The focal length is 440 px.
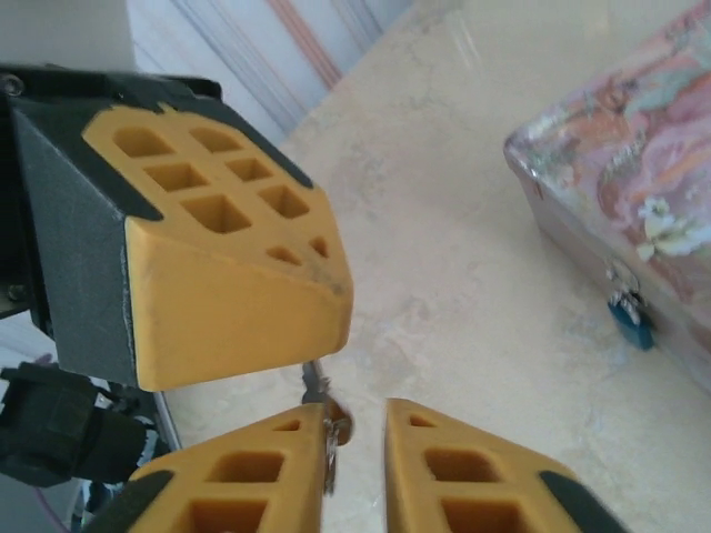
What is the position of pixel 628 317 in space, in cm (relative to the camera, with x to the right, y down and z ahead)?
(15.0, 2.9, 23.6)

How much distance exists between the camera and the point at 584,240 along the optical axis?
9.44 inches

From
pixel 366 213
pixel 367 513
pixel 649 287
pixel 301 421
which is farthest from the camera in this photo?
pixel 366 213

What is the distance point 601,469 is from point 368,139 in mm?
421

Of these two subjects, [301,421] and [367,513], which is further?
[367,513]

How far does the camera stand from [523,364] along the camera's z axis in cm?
29.4

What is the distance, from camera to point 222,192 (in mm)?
87

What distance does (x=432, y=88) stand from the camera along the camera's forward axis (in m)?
0.526

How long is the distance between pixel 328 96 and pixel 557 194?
19.49 inches

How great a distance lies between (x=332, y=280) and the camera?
82mm

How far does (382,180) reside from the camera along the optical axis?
0.483m

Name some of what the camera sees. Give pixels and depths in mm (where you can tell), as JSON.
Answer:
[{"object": "padlock", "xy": [630, 315], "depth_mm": 233}, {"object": "key", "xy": [318, 391]}]

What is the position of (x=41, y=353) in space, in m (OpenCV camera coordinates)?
(-0.475, 0.137, 0.661)

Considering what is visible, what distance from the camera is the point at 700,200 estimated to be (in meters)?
0.206

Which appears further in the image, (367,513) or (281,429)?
(367,513)

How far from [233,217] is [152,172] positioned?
0.67 inches

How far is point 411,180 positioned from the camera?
18.00 inches

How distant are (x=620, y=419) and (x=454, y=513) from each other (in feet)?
0.788
